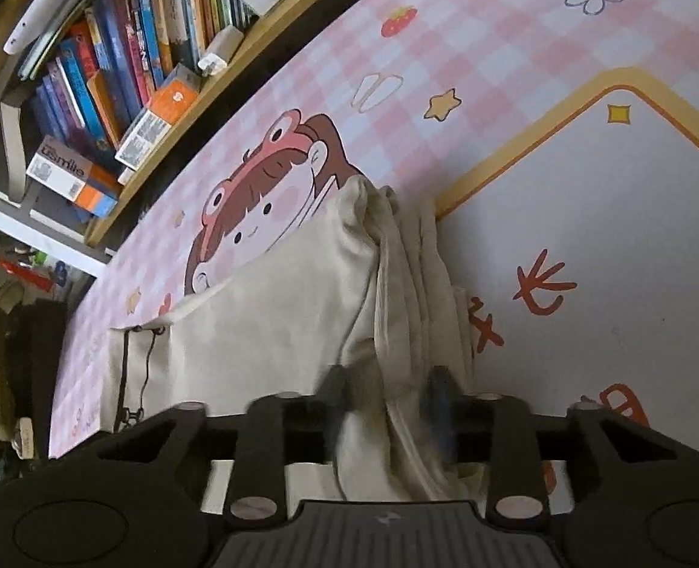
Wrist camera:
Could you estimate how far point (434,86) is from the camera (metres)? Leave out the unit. 0.265
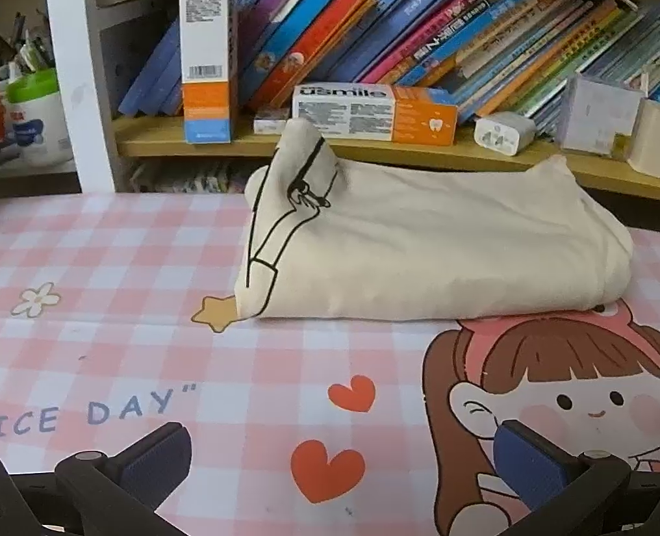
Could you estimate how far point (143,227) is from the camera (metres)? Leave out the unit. 0.371
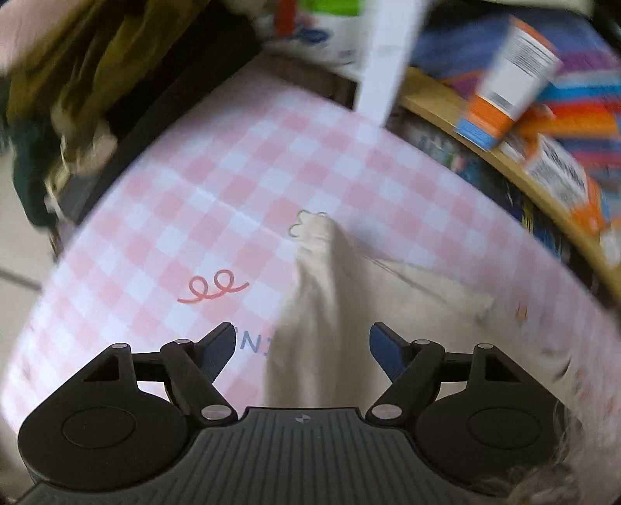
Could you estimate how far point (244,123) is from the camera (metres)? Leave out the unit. 0.282
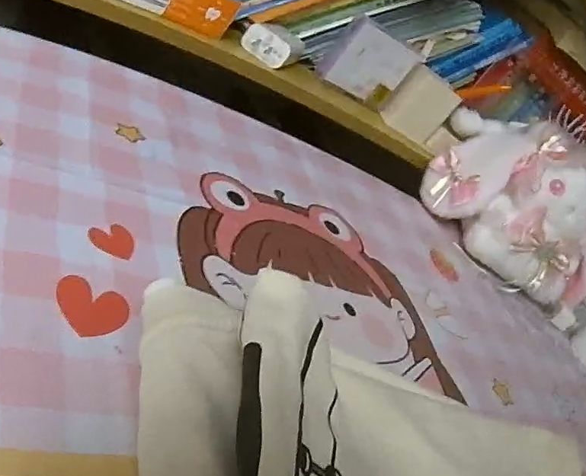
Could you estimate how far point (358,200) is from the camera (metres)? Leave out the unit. 0.491
